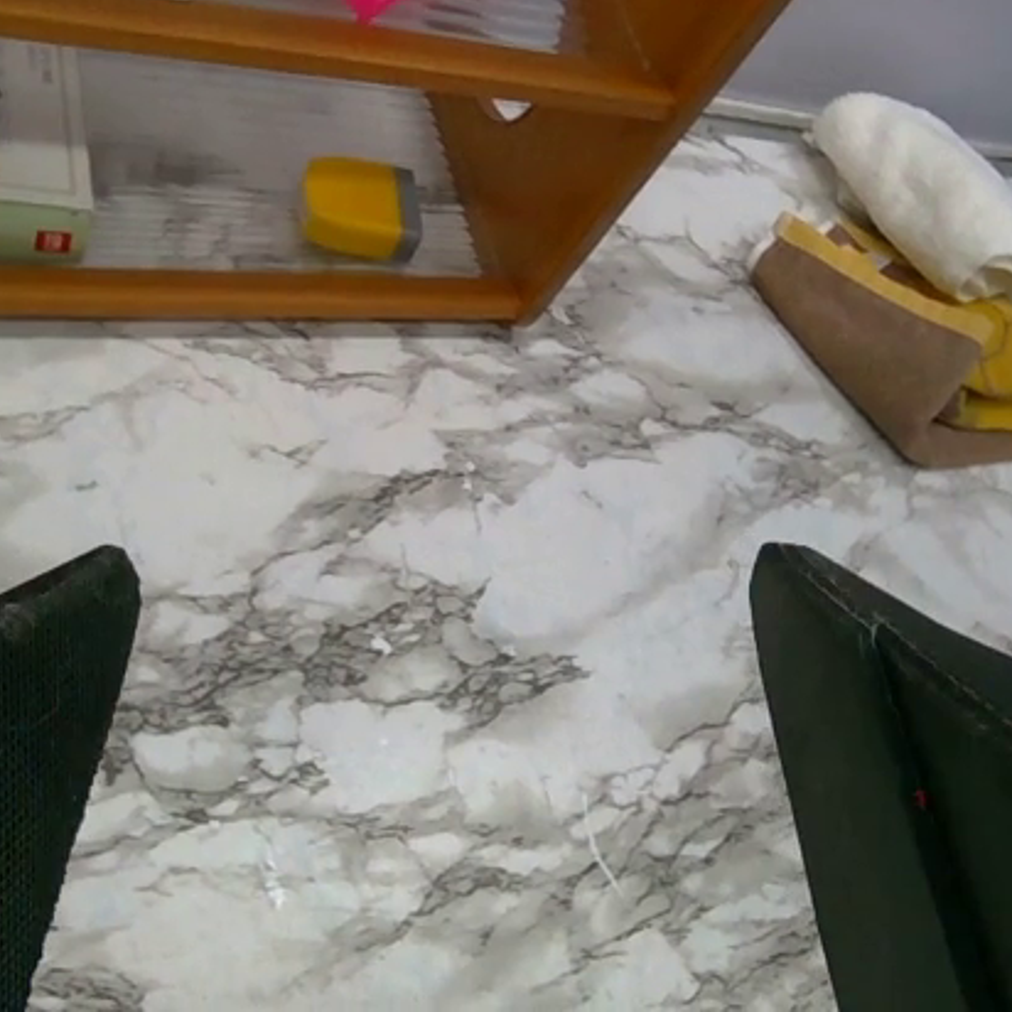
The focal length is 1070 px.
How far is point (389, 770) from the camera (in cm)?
39.5
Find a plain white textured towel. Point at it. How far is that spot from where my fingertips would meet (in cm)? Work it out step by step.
Where the fingertips would meet: at (441, 568), depth ≈ 14.9 cm
Plain white textured towel: at (941, 207), depth ≈ 61.5 cm
Ahead = object depth - fingertip depth = 61.5 - 14.9 = 46.6 cm
Right of the fingertips ≈ 26.7 cm
Down from the fingertips ≈ -15.1 cm
Total distance = √(ahead² + right² + down²) = √(46.6² + 26.7² + (-15.1)²) = 55.8 cm
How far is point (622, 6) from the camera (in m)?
0.41
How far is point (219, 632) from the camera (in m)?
0.39
